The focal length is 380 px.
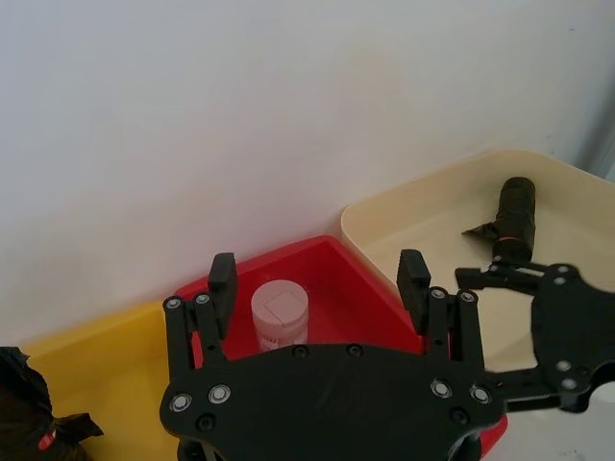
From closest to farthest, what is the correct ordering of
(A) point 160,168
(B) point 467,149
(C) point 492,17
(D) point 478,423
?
(D) point 478,423 → (A) point 160,168 → (C) point 492,17 → (B) point 467,149

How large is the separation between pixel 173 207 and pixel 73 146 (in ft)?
0.30

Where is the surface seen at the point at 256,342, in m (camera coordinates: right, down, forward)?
(-0.053, 0.116, 0.397)

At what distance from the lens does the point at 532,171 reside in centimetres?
56.2

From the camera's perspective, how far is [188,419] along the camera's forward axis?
96 mm

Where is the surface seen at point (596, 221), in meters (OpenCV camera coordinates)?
(0.398, -0.014, 0.513)

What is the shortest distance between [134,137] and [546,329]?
0.29m

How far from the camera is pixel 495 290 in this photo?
457 millimetres

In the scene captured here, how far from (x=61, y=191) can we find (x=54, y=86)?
72 millimetres

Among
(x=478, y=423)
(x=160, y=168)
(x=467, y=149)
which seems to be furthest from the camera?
(x=467, y=149)

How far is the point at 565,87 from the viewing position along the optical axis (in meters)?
0.57

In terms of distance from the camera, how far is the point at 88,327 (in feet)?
1.08

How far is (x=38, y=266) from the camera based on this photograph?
0.920ft

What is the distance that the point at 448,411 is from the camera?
0.10m

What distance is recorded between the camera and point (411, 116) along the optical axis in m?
0.44

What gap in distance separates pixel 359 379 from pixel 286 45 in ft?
0.93

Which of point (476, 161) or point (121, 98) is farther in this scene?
point (476, 161)

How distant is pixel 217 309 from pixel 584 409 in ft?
0.58

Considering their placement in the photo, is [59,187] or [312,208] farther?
[312,208]

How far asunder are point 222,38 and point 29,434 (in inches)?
11.35

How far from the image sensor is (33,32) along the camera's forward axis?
0.22 m

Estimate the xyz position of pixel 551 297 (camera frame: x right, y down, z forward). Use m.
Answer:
(0.133, 0.036, 0.204)

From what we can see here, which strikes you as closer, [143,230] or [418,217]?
[143,230]
